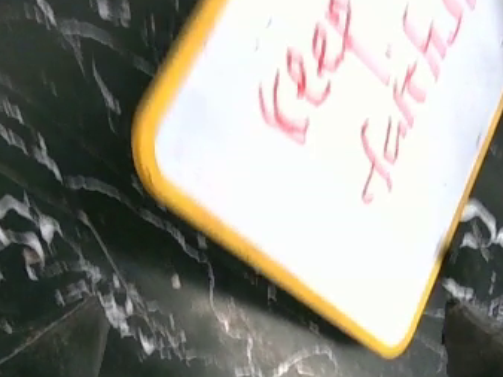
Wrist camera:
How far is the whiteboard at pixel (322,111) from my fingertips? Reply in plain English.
The straight-line distance between the gripper tips and the whiteboard at pixel (322,111) is 4.7 inches.
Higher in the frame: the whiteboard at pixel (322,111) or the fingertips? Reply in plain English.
In the frame, the whiteboard at pixel (322,111) appears higher than the fingertips.
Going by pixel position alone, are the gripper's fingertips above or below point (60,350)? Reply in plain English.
In the picture, the gripper's fingertips are above point (60,350).
